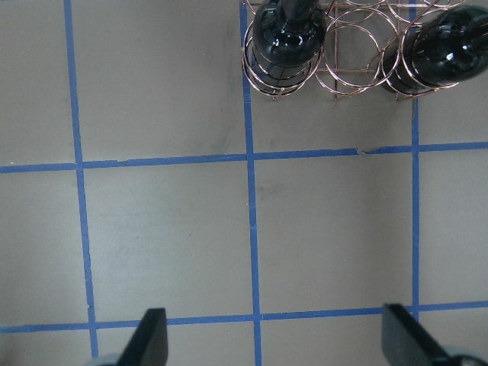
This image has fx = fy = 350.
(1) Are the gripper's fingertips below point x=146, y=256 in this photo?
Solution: yes
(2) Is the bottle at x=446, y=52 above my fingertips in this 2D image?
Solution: yes
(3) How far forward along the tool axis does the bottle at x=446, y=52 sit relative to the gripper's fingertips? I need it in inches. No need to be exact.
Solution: 8
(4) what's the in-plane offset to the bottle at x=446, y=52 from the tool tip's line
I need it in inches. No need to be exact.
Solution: right: 7, up: 7
